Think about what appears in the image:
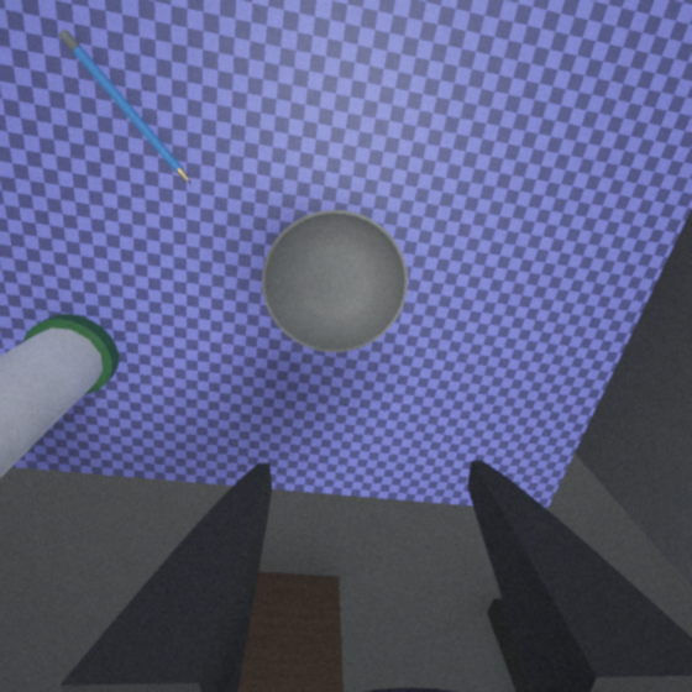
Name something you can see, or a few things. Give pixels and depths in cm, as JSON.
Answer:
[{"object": "pen", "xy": [121, 103], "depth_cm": 34.8}, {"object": "bowl", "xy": [335, 281], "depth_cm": 42.6}]

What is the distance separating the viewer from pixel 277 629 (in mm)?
1618

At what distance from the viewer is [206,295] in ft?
1.410

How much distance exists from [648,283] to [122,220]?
561 mm

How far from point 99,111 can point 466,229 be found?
35.8 centimetres

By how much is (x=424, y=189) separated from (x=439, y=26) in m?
0.130

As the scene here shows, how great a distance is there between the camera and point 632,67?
364 mm

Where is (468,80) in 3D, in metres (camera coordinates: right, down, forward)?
(0.110, -0.238, 0.362)

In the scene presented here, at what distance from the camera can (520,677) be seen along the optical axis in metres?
1.713

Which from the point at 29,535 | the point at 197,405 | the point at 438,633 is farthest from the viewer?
the point at 438,633

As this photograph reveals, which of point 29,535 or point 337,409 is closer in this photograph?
point 337,409

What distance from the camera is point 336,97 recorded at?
362mm

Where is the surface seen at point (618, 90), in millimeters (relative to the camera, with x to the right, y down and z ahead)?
(251, -235, 372)

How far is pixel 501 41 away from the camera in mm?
351

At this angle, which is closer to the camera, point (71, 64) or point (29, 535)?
point (71, 64)

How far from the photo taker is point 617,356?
0.487 meters

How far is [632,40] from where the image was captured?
1.168ft

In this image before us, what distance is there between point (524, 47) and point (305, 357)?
36.0 cm
